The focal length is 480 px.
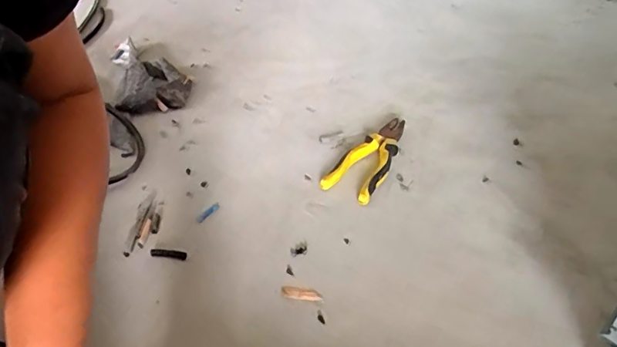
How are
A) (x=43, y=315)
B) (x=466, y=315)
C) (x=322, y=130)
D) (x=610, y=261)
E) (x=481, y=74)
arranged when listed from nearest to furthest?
(x=43, y=315) < (x=466, y=315) < (x=610, y=261) < (x=322, y=130) < (x=481, y=74)

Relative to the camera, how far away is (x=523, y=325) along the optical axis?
0.49 meters

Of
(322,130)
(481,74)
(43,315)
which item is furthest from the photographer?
(481,74)

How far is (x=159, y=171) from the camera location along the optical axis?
660 mm

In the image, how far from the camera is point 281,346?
46.8cm

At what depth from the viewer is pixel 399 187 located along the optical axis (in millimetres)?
654

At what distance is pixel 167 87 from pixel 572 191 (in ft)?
2.02

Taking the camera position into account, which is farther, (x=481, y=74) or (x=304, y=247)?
(x=481, y=74)

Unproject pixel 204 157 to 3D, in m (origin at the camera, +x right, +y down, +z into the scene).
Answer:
(-0.149, -0.023, 0.692)

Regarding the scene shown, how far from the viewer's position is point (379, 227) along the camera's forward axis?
1.961ft

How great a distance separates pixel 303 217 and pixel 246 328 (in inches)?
6.54

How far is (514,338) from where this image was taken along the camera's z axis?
1.552ft

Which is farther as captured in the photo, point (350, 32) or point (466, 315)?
point (350, 32)

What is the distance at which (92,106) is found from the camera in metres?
0.35

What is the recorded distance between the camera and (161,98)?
0.77 metres

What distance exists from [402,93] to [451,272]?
15.28 inches

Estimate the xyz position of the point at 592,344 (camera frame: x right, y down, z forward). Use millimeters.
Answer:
(275, 165, 468)

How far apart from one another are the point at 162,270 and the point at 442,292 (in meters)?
0.31

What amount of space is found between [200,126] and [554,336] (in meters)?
0.54

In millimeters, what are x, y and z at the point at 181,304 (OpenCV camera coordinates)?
(-132, 136, 503)

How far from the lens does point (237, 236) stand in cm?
57.6

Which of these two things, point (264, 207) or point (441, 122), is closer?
point (264, 207)

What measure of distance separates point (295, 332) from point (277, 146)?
1.000ft
